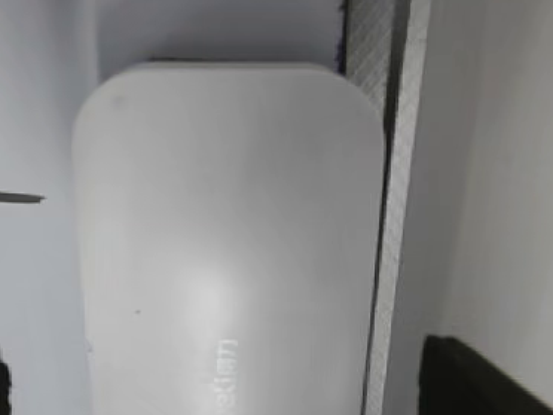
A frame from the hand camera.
Prompt: What's the camera depth reading for the eraser seen at [222, 310]? Tell me briefly.
Response: 15.0 cm, roughly.

Prompt: what is distance between the surface at [409, 269] and the eraser seen at [222, 310]
Tell me briefly.
Response: About 6.8 cm.

Prompt: Which is more close to camera, the surface at [375, 85] or the surface at [409, 269]? Answer in a sentence.
Response: The surface at [375, 85] sits closer.

Prompt: How far is the surface at [364, 107] from me, looking through this camera? Tell me briefly.
Response: 14.1 cm or so.

Prompt: Is the surface at [302, 253] set back farther from the camera than the surface at [382, 354]?
Response: No

Prompt: I'm checking: the surface at [73, 339] further than 46 cm from the camera?
Response: No

Prompt: Range to the surface at [366, 247]? Answer in a sentence.
Response: It's about 14.9 cm away.

Prompt: Kindly provide the distance between the surface at [366, 247] and the surface at [364, 107]. Tell me briefly.
Response: Close to 2.8 cm.

